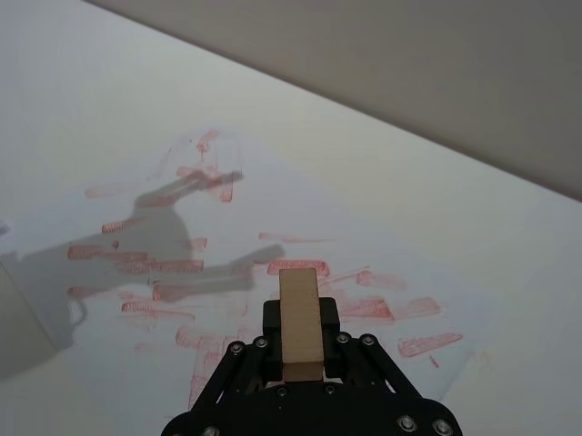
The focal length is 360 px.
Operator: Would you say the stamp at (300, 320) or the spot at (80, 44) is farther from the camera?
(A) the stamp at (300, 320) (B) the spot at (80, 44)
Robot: (B)
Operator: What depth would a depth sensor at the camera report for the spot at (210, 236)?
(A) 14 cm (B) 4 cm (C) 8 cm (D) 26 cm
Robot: (D)
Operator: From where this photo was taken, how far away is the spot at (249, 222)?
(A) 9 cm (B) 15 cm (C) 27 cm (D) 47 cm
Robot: (C)
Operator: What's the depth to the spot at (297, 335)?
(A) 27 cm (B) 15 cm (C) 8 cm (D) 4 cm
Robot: (B)
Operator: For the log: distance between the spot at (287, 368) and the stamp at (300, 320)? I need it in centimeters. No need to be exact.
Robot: 2 cm
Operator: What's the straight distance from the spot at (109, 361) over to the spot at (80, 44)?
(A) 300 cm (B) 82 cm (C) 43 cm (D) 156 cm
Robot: (C)
